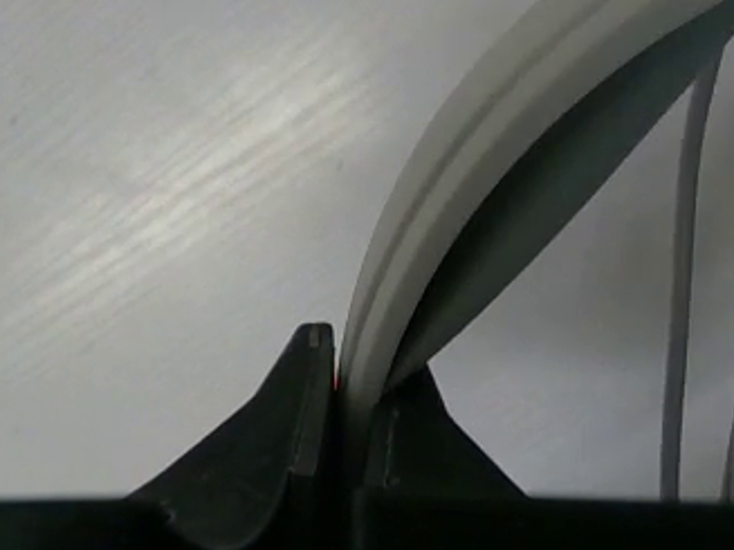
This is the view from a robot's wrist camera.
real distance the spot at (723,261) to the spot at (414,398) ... 22.3cm
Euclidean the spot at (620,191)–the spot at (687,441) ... 9.5cm
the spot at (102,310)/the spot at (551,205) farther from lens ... The spot at (102,310)
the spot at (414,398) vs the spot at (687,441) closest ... The spot at (414,398)
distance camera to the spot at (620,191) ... 29.5cm
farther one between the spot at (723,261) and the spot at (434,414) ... The spot at (723,261)
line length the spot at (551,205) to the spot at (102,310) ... 22.8cm
